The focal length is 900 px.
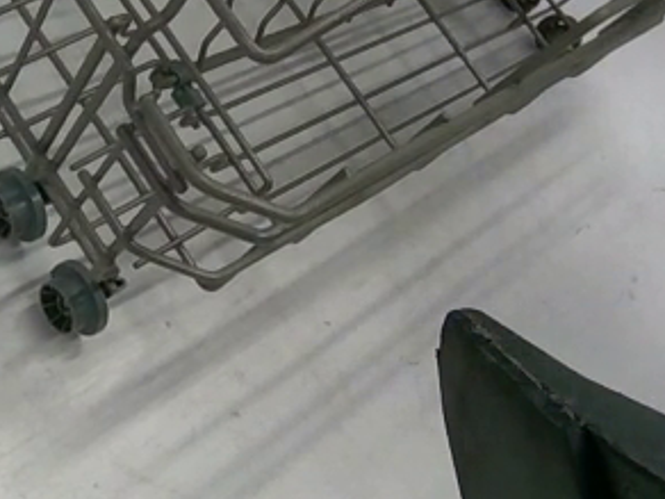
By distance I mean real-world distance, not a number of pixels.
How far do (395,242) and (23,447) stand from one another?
0.840ft

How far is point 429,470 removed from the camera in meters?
0.487

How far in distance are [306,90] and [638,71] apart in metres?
0.357

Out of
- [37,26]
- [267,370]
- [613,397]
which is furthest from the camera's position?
[267,370]

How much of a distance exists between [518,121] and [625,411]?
0.579m

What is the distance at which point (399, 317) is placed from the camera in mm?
522

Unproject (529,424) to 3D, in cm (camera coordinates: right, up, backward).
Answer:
(2.2, -2.0, -10.6)

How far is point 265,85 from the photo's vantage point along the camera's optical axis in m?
0.539

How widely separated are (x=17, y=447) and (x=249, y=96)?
245 millimetres

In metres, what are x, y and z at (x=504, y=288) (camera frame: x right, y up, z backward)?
(0.106, -0.024, -0.578)

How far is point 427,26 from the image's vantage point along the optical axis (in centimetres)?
64.9

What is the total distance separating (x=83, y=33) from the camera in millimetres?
465

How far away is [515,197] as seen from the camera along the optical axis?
2.044 ft

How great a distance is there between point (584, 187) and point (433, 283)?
0.595ft

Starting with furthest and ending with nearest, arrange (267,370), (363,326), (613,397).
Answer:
(363,326) → (267,370) → (613,397)

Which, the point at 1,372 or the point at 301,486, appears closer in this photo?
the point at 1,372

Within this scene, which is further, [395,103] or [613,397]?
[395,103]

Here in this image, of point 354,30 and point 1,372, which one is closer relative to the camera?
point 1,372

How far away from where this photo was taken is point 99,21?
11.51 inches

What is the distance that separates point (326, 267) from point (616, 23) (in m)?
0.203

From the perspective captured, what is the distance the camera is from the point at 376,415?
48.4 cm

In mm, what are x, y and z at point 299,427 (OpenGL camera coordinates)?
(-17, -89, -456)

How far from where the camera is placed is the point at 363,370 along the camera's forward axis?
19.40 inches
